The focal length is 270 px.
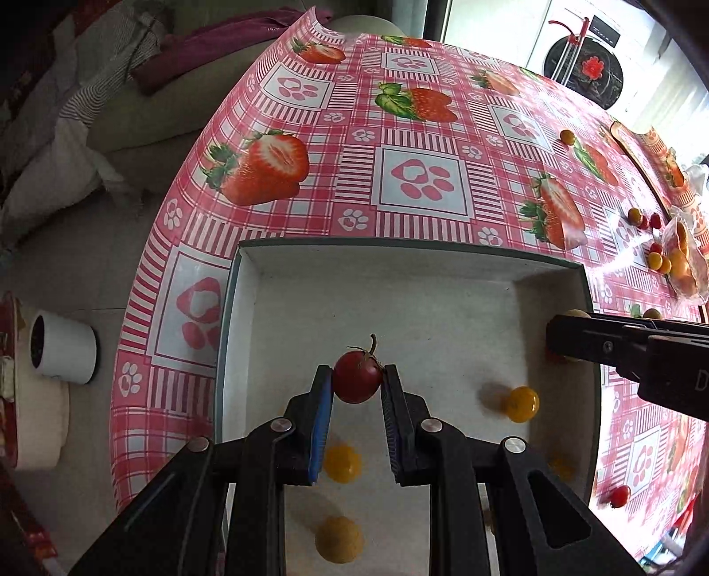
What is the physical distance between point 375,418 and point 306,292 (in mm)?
80

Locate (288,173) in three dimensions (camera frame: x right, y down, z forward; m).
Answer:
(-0.052, -0.098, 0.187)

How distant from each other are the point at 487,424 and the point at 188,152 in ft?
2.940

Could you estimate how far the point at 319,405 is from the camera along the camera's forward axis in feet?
0.294

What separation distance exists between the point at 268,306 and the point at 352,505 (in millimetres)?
124

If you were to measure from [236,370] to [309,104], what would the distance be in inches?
9.79

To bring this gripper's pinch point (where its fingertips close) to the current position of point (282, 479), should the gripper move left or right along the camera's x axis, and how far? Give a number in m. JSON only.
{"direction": "left", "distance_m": 0.021}

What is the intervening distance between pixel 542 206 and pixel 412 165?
120 millimetres

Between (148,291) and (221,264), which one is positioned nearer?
(148,291)

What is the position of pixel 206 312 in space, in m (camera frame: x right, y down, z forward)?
(-0.091, 0.006, 0.147)

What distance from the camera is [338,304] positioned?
6.09 inches

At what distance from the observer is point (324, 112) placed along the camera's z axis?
0.215 meters

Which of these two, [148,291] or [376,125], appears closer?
[148,291]

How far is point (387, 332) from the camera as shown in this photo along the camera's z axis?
0.150 m

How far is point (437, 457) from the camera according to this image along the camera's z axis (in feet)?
0.217

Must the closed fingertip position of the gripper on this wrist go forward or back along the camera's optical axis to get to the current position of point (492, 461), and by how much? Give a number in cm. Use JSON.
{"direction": "back", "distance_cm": 6.6}

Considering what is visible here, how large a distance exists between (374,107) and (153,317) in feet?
0.849

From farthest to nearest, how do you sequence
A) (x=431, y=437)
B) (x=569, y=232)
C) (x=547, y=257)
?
(x=569, y=232) → (x=547, y=257) → (x=431, y=437)

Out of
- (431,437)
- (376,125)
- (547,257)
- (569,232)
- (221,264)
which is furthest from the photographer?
(376,125)

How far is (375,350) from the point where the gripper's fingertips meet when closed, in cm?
2.2

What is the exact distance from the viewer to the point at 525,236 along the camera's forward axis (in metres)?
0.178

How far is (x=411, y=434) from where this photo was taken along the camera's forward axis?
0.249 ft

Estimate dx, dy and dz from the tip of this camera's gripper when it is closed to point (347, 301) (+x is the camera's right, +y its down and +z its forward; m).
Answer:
(-0.005, -0.036, 0.025)

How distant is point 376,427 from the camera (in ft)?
0.442

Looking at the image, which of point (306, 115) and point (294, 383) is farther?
point (306, 115)

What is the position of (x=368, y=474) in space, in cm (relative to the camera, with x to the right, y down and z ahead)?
(0.6, 9.2, 12.6)

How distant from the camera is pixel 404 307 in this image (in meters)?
0.155
